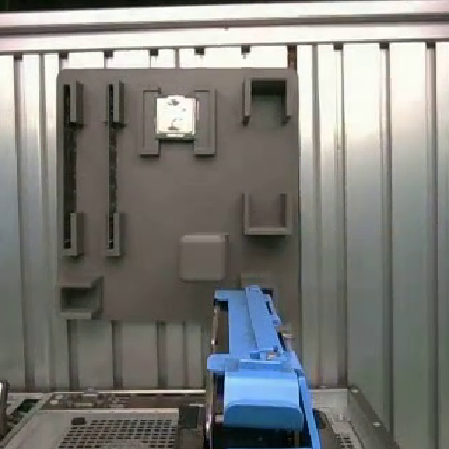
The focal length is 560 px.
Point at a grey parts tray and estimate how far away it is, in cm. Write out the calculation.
Position in the image: (179, 174)
Edges: (178, 70), (178, 321)
Apparent span = 321 - 70 = 251 px
True span: about 21.4 cm
Distance from the camera = focal length * true span / apparent span = 560 * 21.4 / 251 = 47.7 cm
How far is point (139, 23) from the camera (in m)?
0.48
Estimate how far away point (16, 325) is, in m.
0.49
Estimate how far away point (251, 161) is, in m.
0.47
